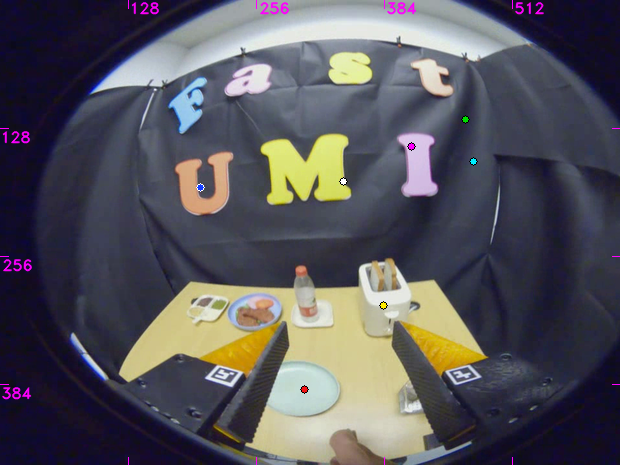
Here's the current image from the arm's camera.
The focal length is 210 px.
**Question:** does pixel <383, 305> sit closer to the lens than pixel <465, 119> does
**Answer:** yes

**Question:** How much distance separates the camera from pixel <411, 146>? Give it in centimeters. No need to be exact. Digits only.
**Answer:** 71

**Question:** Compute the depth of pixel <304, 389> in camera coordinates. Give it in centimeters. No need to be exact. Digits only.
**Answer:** 36

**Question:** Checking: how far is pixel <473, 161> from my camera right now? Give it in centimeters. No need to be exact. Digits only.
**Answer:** 65

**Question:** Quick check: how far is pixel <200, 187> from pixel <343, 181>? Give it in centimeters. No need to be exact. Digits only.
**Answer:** 66

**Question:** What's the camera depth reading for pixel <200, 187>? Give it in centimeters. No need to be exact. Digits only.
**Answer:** 87

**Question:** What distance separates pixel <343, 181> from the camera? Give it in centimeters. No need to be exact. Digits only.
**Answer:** 80

